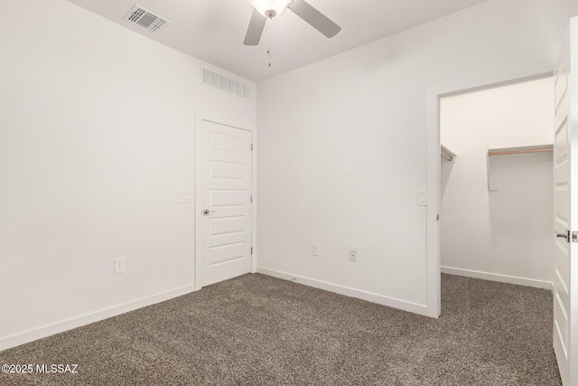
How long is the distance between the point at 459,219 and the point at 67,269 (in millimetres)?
4271

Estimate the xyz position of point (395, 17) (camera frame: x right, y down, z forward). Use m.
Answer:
(0.91, -1.50, 2.46)

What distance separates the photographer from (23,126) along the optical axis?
2.07 m

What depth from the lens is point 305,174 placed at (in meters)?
3.39

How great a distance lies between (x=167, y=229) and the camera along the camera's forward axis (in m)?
2.94

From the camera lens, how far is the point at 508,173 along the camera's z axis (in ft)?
11.3

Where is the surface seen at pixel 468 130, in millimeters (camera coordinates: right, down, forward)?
(2292, -797, 3670)

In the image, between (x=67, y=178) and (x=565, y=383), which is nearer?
(x=565, y=383)

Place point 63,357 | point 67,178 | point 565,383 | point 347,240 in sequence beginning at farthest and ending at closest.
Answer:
point 347,240 → point 67,178 → point 63,357 → point 565,383

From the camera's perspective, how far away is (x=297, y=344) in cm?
202

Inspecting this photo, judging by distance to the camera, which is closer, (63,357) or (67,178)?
(63,357)

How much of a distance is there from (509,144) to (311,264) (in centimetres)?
274

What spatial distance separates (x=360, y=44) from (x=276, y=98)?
121cm

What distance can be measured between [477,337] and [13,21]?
13.3 ft

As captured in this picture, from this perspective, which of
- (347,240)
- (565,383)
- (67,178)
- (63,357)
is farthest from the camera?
(347,240)

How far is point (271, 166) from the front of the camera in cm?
374

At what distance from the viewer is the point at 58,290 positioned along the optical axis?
223cm

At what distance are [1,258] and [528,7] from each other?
416 centimetres

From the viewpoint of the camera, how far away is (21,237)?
2.07 metres

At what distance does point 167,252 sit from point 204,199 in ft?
2.28

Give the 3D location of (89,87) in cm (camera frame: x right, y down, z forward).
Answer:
(-167, -89, 241)

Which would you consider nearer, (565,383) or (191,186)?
(565,383)

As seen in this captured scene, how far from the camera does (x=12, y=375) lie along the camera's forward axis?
1.70 meters
